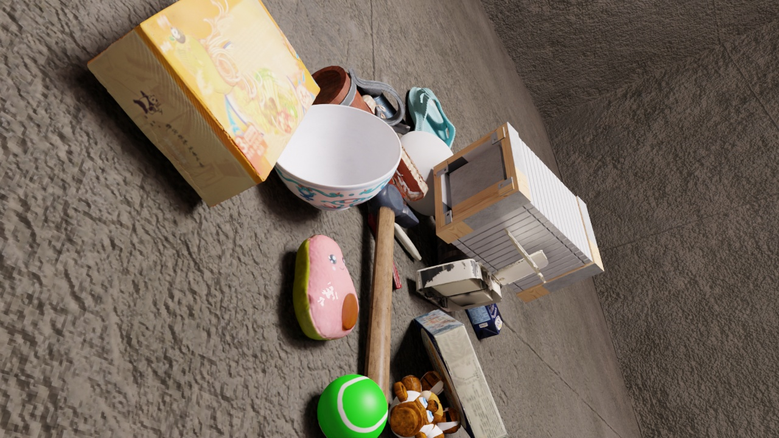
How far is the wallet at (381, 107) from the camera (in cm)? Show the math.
Edges: (364, 87), (400, 135)
Physical size: about 9.6 cm
Size in the image = sqrt((400 - 364)^2 + (135 - 87)^2) = 60 px
Focal length: about 560 px
Depth = focal length * physical size / size in the image = 560 * 9.6 / 60 = 89.6 cm
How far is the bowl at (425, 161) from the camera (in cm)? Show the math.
Edges: (423, 131), (433, 215)
Physical size: about 14.4 cm
Size in the image = sqrt((433 - 423)^2 + (215 - 131)^2) = 85 px
Depth = focal length * physical size / size in the image = 560 * 14.4 / 85 = 94.9 cm
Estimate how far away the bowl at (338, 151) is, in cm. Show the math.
Edges: (367, 112), (311, 205)
Physical size: about 12.2 cm
Size in the image = sqrt((367 - 311)^2 + (205 - 112)^2) = 109 px
Depth = focal length * physical size / size in the image = 560 * 12.2 / 109 = 62.7 cm
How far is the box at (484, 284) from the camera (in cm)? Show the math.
Edges: (429, 300), (542, 250)
Physical size: about 18.5 cm
Size in the image = sqrt((542 - 429)^2 + (300 - 250)^2) = 124 px
Depth = focal length * physical size / size in the image = 560 * 18.5 / 124 = 83.5 cm
